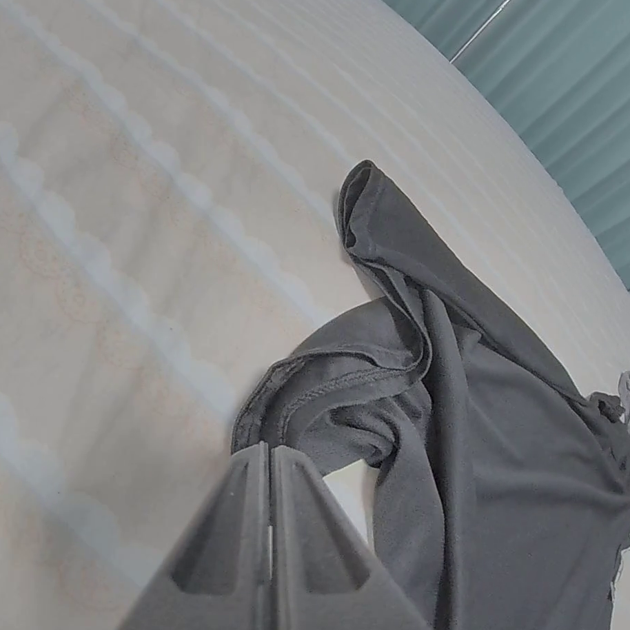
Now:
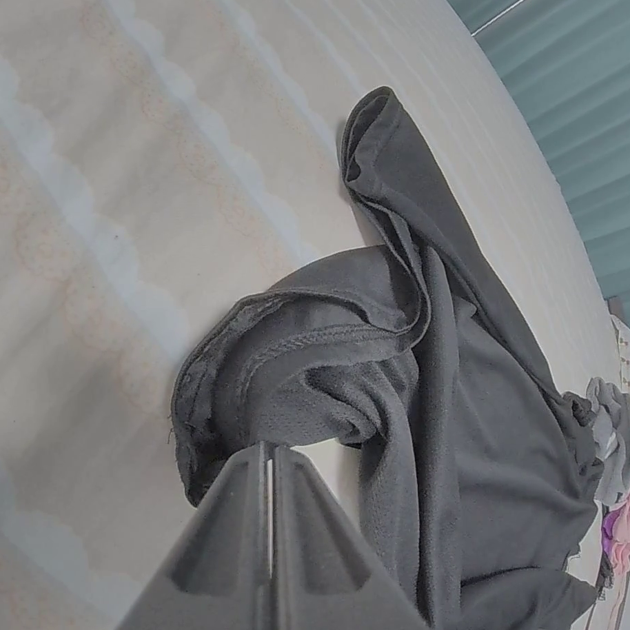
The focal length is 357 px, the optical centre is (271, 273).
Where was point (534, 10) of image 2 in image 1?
[506, 24]
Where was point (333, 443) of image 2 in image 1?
[360, 464]
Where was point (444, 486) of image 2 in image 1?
[461, 496]
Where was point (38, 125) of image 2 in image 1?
[97, 249]
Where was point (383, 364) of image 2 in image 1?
[397, 398]
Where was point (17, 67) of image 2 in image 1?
[70, 202]
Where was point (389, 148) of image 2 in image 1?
[378, 213]
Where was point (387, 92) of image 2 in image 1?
[369, 164]
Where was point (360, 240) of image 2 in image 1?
[365, 296]
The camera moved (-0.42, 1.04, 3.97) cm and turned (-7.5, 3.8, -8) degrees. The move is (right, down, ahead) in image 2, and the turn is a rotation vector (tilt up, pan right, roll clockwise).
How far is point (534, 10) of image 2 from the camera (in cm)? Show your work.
In image 1: (506, 24)
Lens distortion: too large to triangulate
Estimated depth ≈ 94.2 cm
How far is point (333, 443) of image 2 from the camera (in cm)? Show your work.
In image 1: (360, 464)
Lens distortion: too large to triangulate
Estimated depth ≈ 14.5 cm
